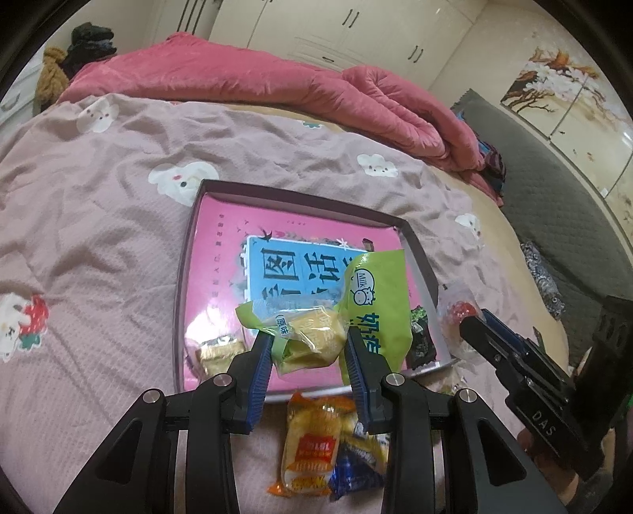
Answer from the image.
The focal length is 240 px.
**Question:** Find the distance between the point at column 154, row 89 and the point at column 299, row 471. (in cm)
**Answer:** It comes to 66.4cm.

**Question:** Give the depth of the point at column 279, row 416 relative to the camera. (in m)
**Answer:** Depth: 0.166m.

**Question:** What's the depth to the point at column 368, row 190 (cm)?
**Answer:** The camera is 38.6cm from the point at column 368, row 190.

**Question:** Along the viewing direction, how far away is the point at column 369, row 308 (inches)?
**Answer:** That's 4.8in.

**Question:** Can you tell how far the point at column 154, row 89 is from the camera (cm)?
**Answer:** The camera is 33.5cm from the point at column 154, row 89.

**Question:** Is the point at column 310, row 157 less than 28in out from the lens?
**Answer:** yes

